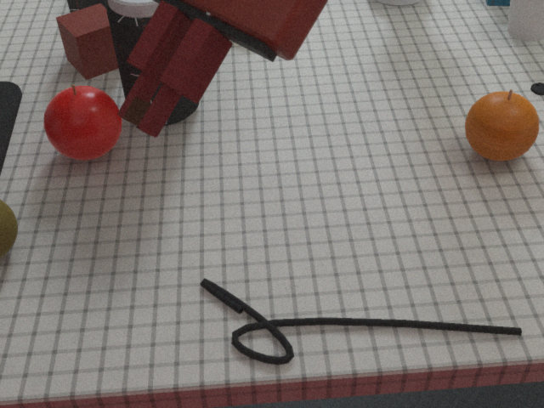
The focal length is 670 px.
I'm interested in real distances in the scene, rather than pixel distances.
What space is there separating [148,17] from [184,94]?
196 mm

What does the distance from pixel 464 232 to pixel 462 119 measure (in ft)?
0.537

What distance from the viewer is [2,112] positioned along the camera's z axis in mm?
698

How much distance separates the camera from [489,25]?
2.704ft

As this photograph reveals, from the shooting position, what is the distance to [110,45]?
0.749m

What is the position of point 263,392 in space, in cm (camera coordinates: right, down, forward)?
(-0.6, 13.6, 48.1)

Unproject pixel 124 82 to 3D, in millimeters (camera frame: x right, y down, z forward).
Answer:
(-147, -122, 665)

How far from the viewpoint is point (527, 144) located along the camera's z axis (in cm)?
60.8

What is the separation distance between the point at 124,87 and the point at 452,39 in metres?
0.397

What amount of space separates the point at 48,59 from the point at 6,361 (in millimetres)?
423

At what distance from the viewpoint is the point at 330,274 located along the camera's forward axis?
0.543m

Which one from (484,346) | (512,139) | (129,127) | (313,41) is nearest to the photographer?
(484,346)

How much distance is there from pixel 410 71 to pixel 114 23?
33.3 centimetres

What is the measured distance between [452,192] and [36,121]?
43.0cm

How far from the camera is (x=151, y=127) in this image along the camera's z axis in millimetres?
452

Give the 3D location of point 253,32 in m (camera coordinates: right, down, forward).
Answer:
(-0.011, -0.106, 0.414)

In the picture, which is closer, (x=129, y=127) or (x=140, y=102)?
(x=140, y=102)

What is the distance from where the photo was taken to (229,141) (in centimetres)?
67.1

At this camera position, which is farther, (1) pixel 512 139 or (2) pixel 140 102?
(1) pixel 512 139

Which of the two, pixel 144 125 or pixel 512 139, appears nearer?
pixel 144 125

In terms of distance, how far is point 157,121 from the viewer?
1.487ft

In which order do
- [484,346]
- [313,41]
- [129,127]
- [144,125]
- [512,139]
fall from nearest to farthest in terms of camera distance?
[144,125]
[484,346]
[512,139]
[129,127]
[313,41]

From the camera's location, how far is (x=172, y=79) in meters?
0.438
